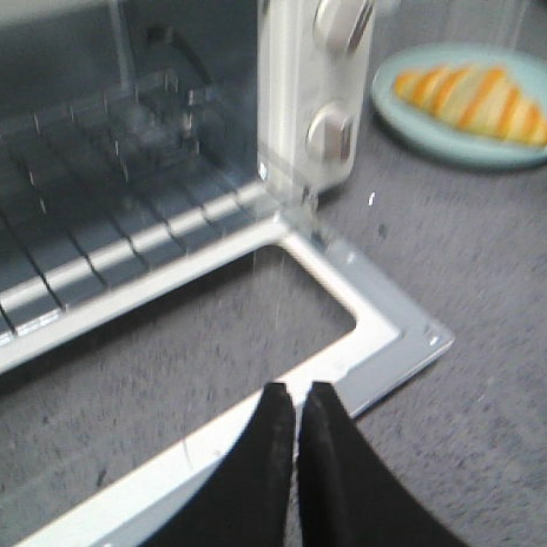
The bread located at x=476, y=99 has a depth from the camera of 0.523 m.
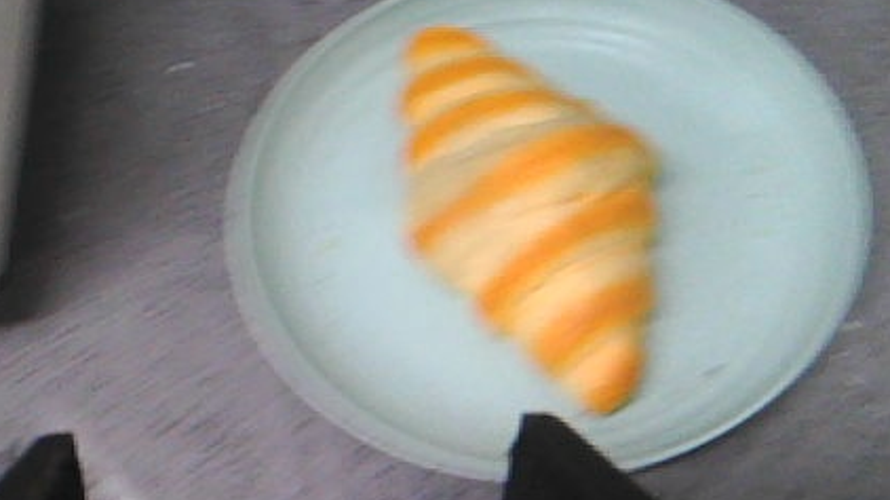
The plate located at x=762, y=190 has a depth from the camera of 0.354 m.
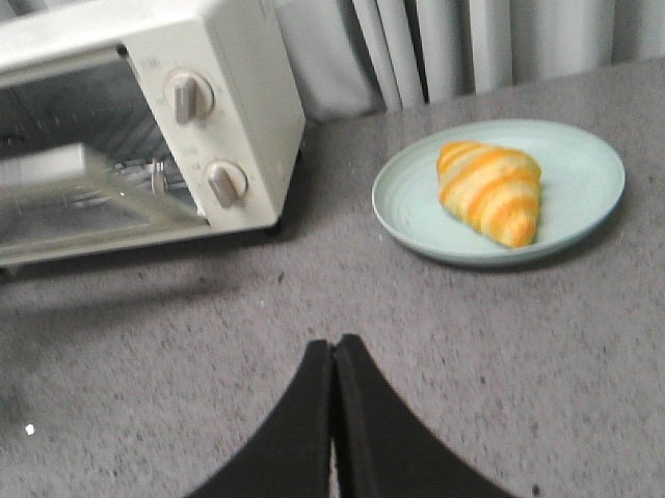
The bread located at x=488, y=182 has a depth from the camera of 0.403 m.
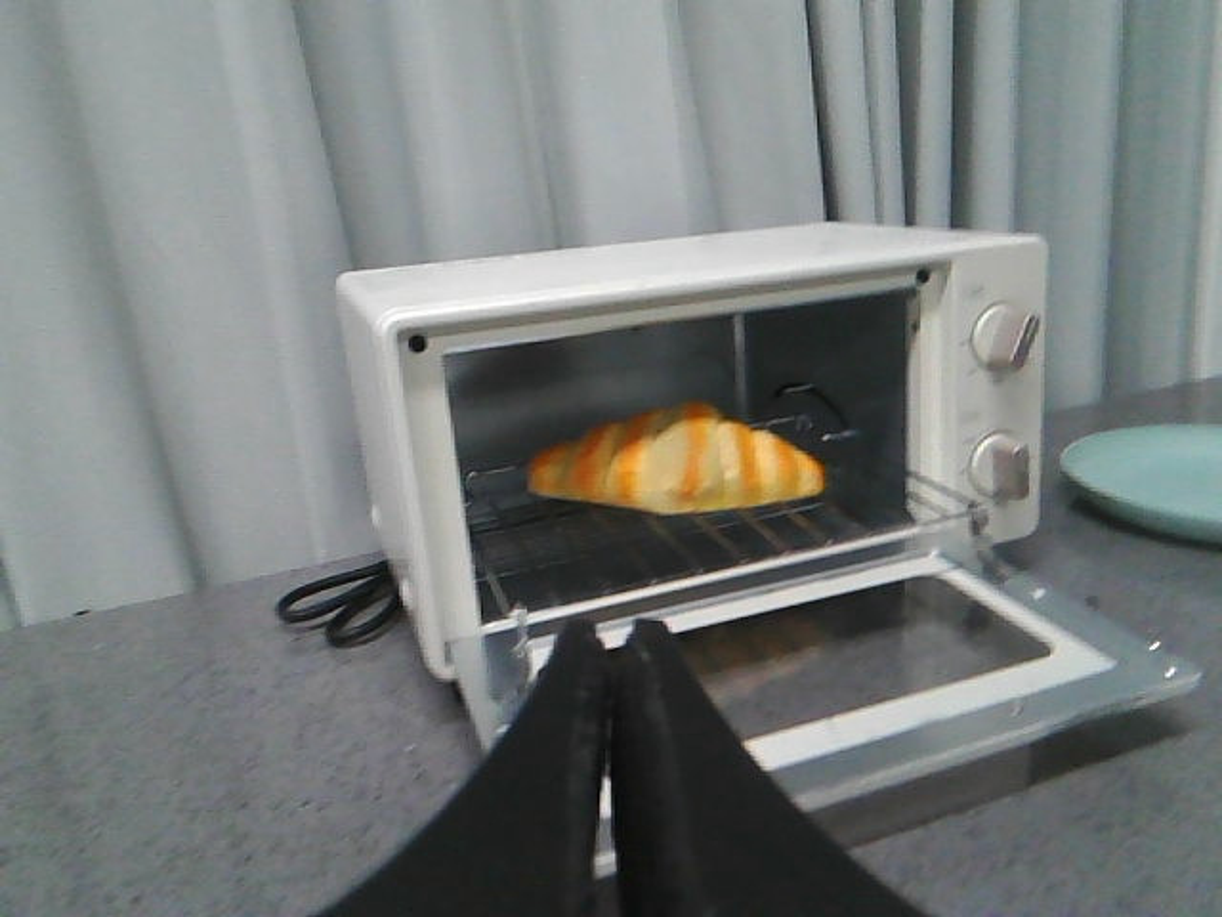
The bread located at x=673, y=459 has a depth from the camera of 0.463 m.
